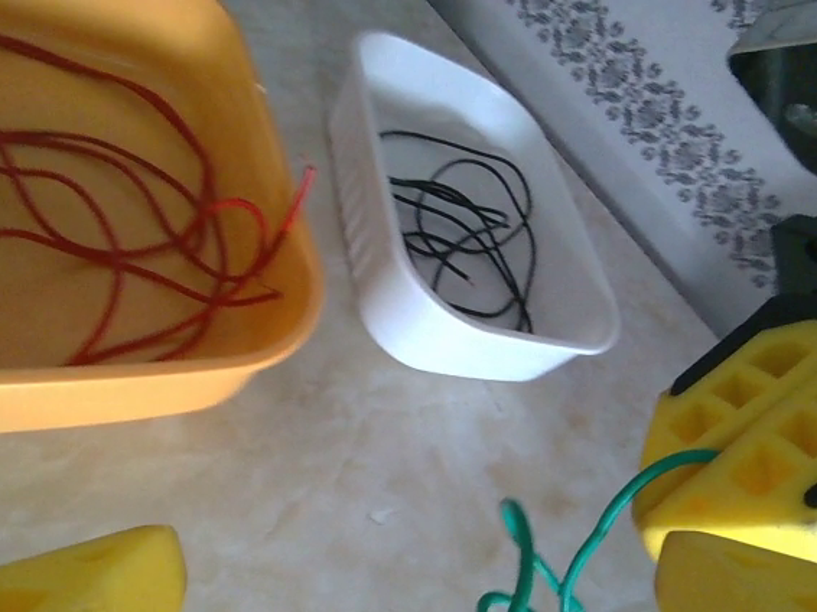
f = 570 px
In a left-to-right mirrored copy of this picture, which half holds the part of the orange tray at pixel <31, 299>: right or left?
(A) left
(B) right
(B) right
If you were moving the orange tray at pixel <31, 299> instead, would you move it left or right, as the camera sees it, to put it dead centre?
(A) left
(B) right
(B) right
